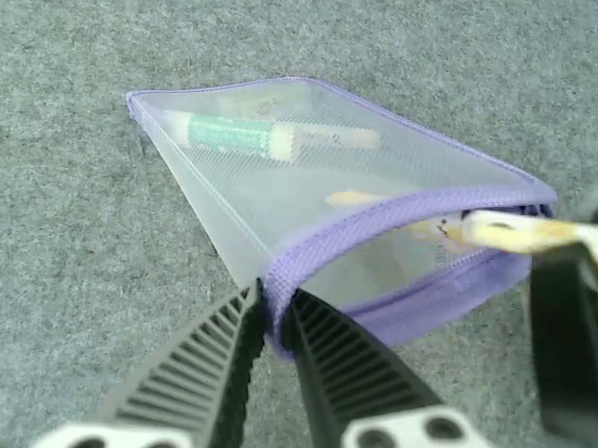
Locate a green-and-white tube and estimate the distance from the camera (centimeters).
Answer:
(243, 135), 23.3 centimeters

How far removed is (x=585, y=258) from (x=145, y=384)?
0.098 metres

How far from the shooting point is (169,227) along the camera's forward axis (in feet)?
0.911

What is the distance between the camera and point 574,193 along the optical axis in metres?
0.350

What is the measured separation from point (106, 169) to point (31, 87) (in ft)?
0.225

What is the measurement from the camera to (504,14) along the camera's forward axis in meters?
0.361

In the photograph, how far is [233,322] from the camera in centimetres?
11.2

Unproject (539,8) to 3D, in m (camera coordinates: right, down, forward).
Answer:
(0.206, -0.185, 0.370)

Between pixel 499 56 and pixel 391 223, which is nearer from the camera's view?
pixel 391 223

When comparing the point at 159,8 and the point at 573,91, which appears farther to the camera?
the point at 573,91

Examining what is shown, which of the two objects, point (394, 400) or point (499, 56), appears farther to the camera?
point (499, 56)

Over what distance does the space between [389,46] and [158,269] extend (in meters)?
0.235

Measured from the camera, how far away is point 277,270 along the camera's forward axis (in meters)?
0.125

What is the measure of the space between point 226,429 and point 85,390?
0.209 metres

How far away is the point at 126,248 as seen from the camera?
0.887 ft

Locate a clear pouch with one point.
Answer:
[311, 184]

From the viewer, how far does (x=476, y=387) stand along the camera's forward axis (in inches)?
12.11

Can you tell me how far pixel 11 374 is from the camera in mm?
247

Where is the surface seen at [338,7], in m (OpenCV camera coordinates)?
(0.030, -0.164, 0.328)
